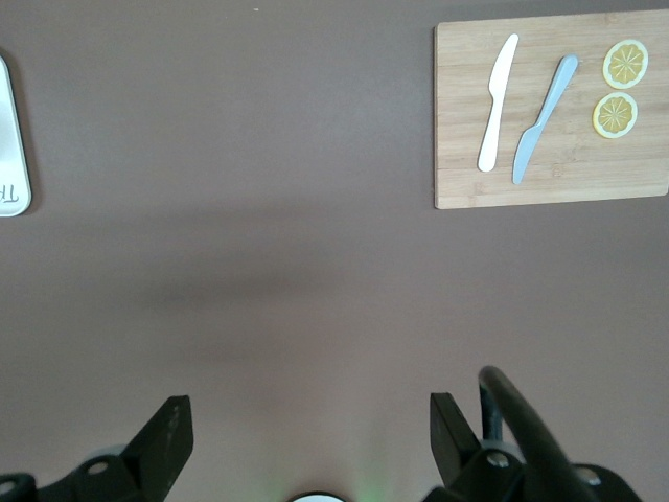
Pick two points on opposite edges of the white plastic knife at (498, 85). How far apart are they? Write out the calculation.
Physical size ≈ 16.8 cm
Endpoints: (483, 170), (508, 38)
Size in pixels = sqrt((508 - 483)^2 + (170 - 38)^2) = 134 px
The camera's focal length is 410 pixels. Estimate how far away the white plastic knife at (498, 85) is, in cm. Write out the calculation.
Distance from the camera = focal length * physical size / size in pixels = 410 * 16.8 / 134 = 51.4 cm
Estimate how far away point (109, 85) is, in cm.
52.7
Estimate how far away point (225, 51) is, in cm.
52.1
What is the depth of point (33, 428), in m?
0.64
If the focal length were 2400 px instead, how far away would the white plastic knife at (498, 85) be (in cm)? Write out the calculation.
Distance from the camera = focal length * physical size / size in pixels = 2400 * 16.8 / 134 = 300.9 cm
